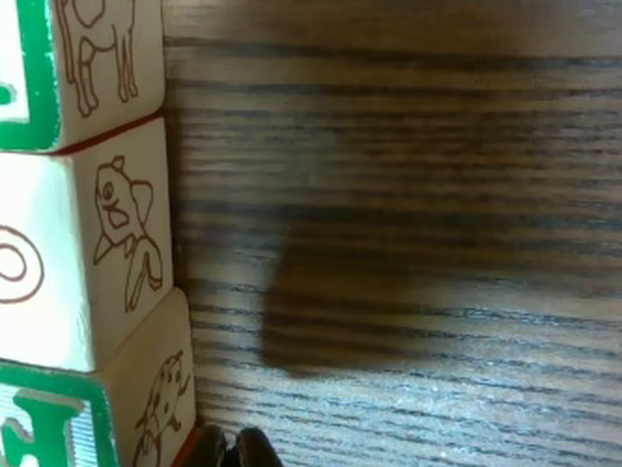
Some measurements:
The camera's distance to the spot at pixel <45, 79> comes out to 6cm.
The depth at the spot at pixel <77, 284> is 7cm.
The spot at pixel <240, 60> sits 9cm from the camera.
